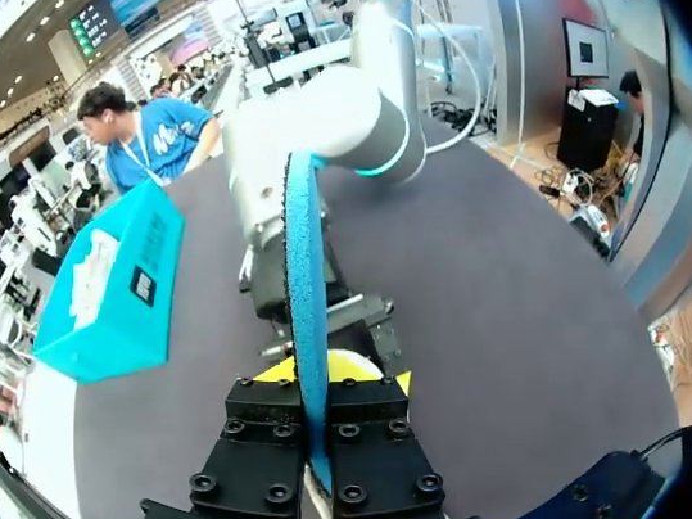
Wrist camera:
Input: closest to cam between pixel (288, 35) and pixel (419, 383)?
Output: pixel (419, 383)
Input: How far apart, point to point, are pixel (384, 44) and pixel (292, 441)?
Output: 0.407 meters
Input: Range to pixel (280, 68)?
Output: 1.548 meters
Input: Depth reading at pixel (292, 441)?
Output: 0.065 meters
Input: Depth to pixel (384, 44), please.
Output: 0.278 meters
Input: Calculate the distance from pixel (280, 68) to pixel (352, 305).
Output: 1.969 meters
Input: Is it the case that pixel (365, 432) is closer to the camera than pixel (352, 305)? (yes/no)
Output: yes
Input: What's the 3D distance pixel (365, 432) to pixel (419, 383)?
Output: 0.209 meters
